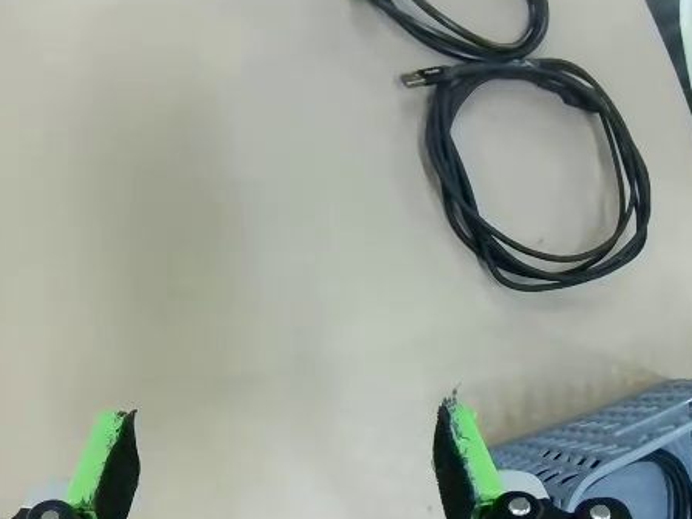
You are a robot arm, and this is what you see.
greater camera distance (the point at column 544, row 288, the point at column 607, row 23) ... The point at column 607, row 23.
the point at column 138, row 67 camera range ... 33 centimeters.
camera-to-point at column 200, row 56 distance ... 34 centimeters.
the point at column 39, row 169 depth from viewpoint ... 30 centimeters.
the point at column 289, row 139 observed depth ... 34 centimeters.
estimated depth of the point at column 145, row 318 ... 30 centimeters.
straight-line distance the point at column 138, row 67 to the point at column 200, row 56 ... 4 centimeters.
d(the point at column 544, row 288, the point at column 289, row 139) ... 19 centimeters.
